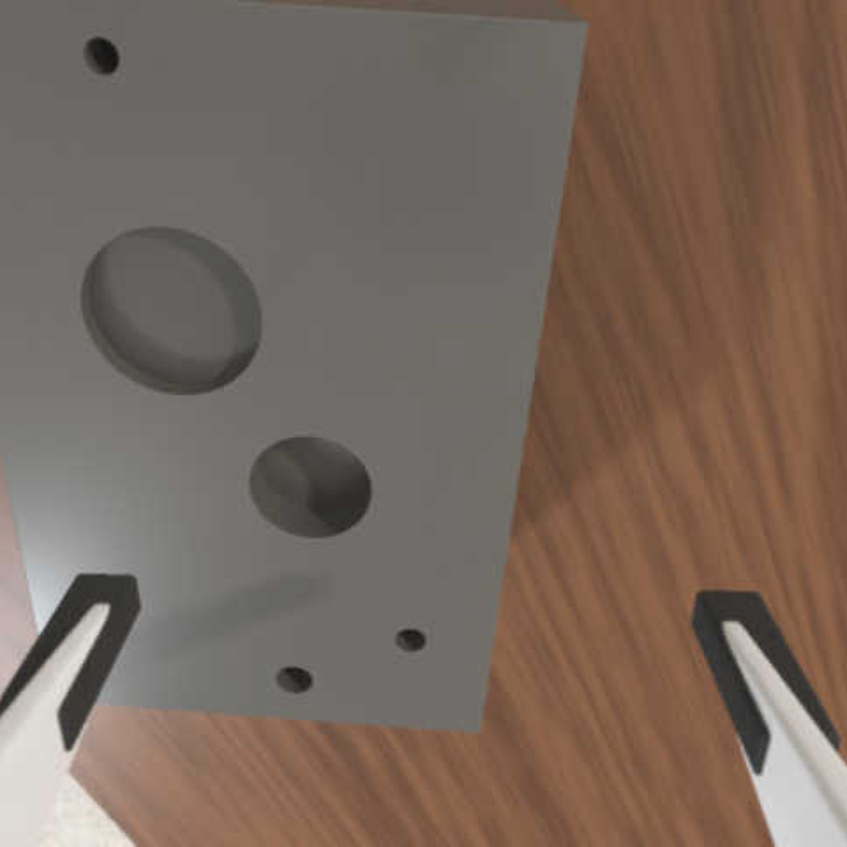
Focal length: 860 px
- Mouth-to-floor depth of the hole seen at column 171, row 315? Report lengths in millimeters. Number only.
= 4
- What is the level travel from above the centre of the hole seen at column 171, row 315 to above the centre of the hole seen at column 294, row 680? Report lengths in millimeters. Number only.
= 96
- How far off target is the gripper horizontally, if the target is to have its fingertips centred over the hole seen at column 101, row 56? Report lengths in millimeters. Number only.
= 87
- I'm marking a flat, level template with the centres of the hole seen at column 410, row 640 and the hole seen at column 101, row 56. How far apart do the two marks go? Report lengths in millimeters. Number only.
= 135
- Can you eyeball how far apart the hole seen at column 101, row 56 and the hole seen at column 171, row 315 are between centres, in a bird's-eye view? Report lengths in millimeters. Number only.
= 45
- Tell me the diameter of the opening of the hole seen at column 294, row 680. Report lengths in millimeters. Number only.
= 9
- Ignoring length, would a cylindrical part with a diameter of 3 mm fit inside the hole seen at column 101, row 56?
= Yes
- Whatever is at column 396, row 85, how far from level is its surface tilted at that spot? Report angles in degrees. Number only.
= 0
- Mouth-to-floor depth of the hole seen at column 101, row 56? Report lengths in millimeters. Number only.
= 9
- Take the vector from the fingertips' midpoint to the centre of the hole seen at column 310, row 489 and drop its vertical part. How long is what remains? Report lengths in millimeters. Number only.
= 27
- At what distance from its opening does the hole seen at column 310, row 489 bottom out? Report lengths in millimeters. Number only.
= 10
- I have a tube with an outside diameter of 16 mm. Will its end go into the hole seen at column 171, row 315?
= Yes
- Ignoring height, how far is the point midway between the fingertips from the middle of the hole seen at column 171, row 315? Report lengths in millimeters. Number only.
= 53
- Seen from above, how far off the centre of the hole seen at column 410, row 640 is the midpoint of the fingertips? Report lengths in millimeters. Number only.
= 56
